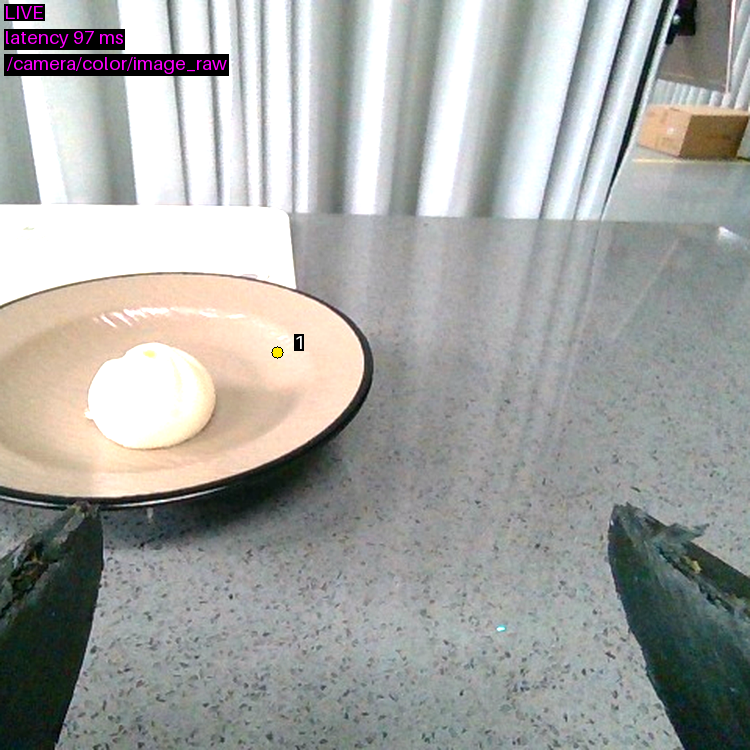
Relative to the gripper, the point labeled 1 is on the left.
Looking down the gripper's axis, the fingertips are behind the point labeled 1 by 9 inches.
